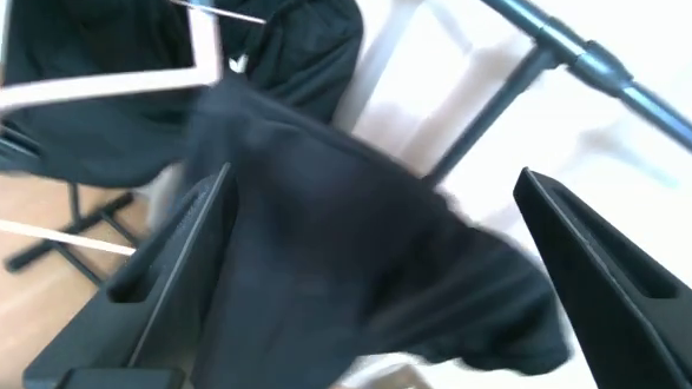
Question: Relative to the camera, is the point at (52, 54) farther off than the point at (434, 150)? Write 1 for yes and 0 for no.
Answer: 0

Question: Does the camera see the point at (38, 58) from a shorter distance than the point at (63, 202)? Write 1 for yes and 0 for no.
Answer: 1

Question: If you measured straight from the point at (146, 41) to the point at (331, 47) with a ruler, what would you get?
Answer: 255 mm

